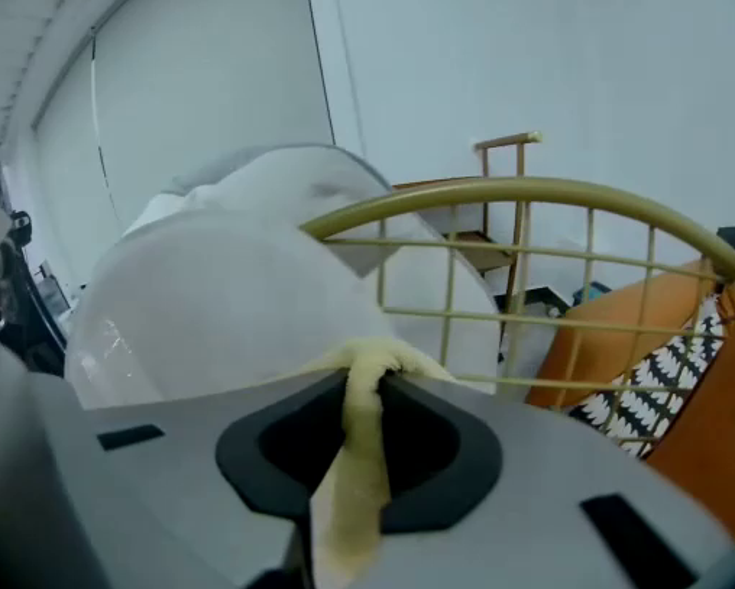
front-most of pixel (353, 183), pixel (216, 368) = Pixel (216, 368)
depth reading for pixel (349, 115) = 64.3 centimetres
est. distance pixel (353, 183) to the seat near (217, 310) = 18.6 centimetres
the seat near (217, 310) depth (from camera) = 11.6 centimetres
